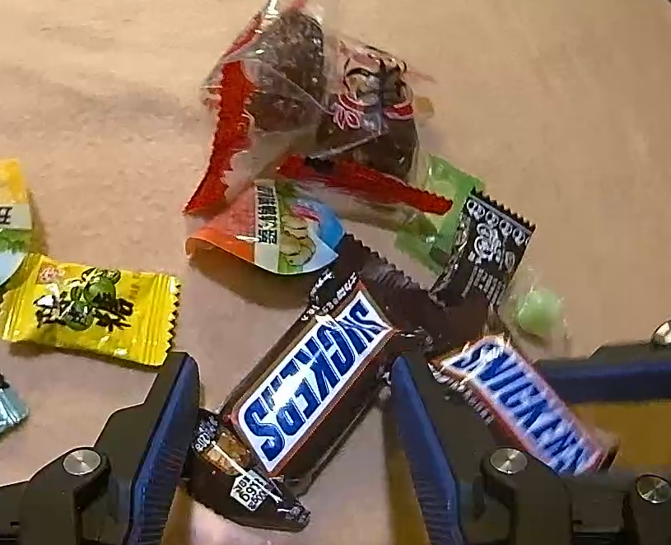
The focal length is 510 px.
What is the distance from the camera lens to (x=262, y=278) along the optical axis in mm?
147

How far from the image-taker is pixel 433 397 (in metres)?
0.101

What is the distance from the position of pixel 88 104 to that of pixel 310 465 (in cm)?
13.6

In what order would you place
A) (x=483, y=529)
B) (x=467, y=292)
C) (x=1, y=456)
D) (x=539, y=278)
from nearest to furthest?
(x=483, y=529) < (x=1, y=456) < (x=467, y=292) < (x=539, y=278)

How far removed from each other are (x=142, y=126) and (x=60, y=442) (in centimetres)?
10.4

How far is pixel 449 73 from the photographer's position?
211 mm

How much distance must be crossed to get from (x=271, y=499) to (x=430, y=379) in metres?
0.048

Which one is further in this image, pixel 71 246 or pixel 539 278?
pixel 539 278

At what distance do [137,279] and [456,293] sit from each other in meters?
0.094

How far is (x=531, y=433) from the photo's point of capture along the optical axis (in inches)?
4.94

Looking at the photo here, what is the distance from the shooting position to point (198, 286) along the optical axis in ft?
0.461

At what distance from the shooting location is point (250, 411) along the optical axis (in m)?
0.117

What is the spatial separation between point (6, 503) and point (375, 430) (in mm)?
99

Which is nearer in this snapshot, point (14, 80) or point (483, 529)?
point (483, 529)

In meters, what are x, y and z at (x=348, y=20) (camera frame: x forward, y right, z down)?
(0.208, 0.007, -0.113)

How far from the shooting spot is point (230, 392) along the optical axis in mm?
131

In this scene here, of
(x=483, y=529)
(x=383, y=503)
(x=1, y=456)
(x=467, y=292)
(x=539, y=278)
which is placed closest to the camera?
(x=483, y=529)

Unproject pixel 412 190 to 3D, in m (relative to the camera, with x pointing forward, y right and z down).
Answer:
(0.154, 0.024, -0.025)

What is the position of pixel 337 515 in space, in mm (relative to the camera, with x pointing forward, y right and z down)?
(125, 2, 66)

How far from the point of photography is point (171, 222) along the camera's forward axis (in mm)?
145

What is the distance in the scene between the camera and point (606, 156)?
0.221 m

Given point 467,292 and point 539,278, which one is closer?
point 467,292

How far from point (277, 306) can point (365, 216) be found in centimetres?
4.5
